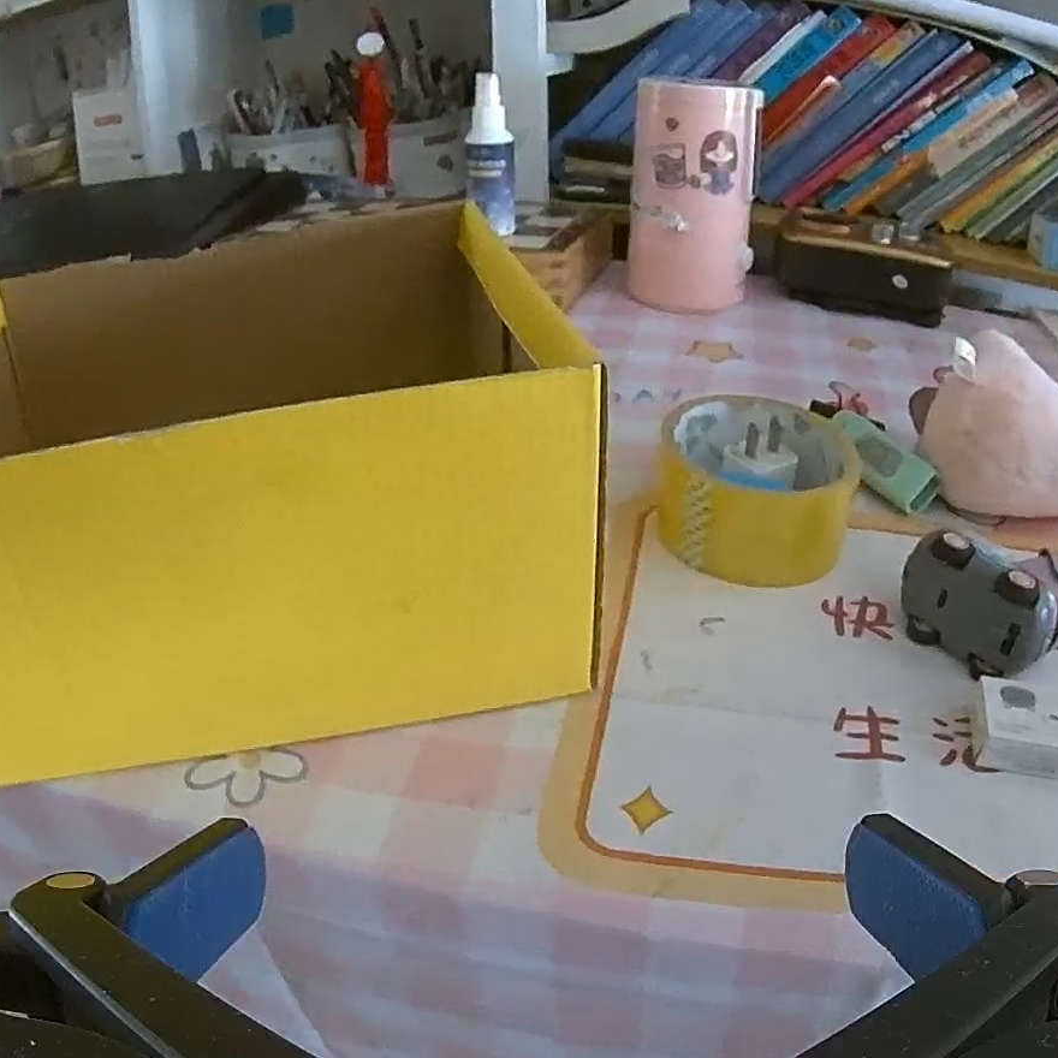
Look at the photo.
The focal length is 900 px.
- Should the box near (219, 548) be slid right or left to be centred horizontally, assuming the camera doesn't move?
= right
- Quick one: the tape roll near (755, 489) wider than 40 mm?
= Yes.
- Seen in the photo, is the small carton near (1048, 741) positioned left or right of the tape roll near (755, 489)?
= right
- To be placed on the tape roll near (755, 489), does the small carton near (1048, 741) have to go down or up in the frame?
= up
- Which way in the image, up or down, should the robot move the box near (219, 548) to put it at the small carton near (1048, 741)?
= down
